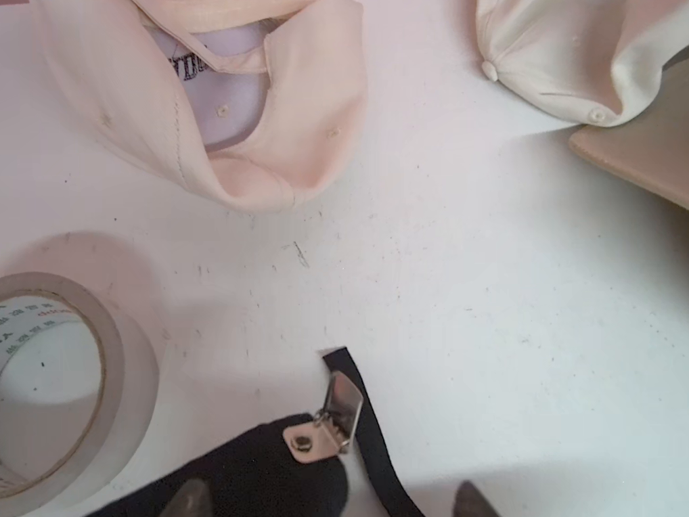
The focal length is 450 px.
Would light from a torch held at the tape roll seen at (27, 320) have to travel right or left across the picture to reach the metal buckle seen at (320, 438)?
Options: right | left
right
If a gripper meant to grasp the leftmost of the tape roll seen at (27, 320) or the metal buckle seen at (320, 438) in the image slipped onto the other one, which did it end up grasping?
Options: the metal buckle | the tape roll
the metal buckle
